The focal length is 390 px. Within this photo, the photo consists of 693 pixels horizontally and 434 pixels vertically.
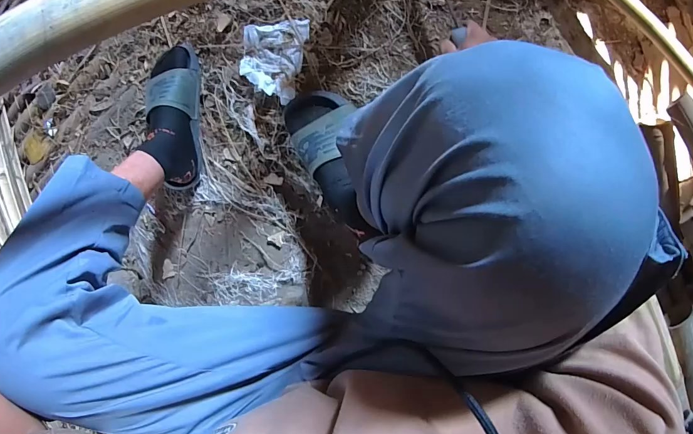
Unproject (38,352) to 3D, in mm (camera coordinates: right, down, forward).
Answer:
(-271, 123, 245)

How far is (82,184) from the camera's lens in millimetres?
406

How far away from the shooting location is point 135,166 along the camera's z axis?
1.723 ft

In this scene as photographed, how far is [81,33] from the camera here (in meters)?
0.22

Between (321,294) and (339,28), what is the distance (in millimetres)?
496

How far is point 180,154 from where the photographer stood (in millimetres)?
635

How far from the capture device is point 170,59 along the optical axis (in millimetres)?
645

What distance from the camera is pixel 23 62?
0.19 meters

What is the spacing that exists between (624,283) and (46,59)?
14.88 inches

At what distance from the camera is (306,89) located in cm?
64.7

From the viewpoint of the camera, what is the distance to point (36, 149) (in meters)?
0.75

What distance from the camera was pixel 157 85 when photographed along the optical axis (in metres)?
0.63

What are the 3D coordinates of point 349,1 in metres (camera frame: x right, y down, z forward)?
(0.014, -0.374, 0.596)

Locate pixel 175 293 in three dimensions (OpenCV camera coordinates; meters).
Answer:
(-0.372, 0.170, 0.777)
